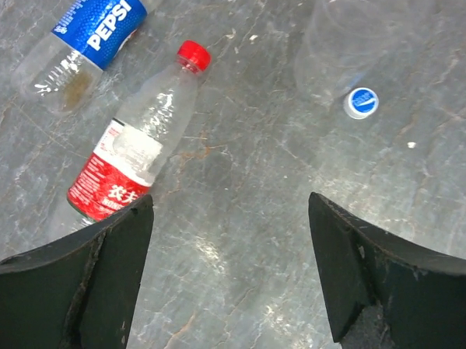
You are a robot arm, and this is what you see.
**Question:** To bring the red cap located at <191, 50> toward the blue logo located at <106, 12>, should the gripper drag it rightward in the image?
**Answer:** no

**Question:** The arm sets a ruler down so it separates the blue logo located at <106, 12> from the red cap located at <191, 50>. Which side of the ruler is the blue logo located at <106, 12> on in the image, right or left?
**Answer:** left

